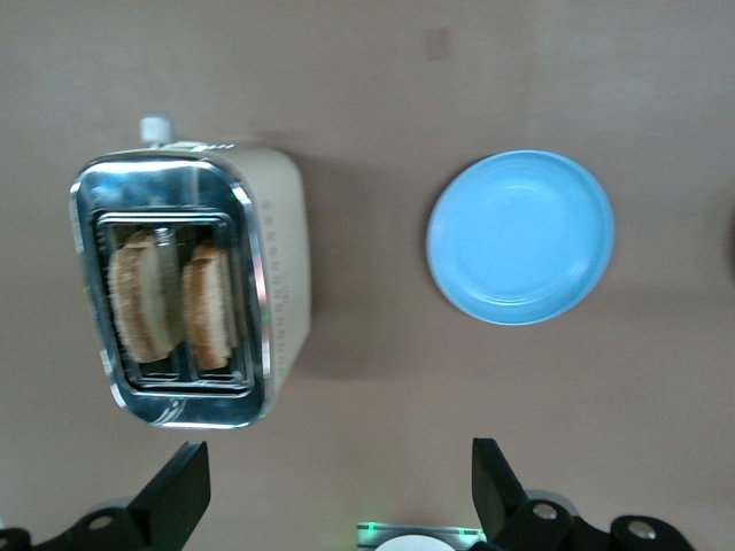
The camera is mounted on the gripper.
Does pixel (62, 321) fall at a range of less than 36 inches from the camera?
1) Yes
2) No
1
From where this photo was taken, how far away is pixel (178, 386)?
1) 2.8 inches
2) 8.8 inches
3) 5.0 inches
4) 15.6 inches
4
From the camera, how far is pixel (345, 471)?
1) 13.6 inches
2) 25.0 inches
2
In terms of distance to the camera, which is greater: pixel (236, 49) or pixel (200, 505)?
1) pixel (236, 49)
2) pixel (200, 505)
1
Please verify whether the lens is less than 8.3 inches from pixel (569, 217).
1) Yes
2) No
2
Estimate how far from the lens pixel (502, 263) is.
1) 10.2 inches
2) 20.3 inches
2
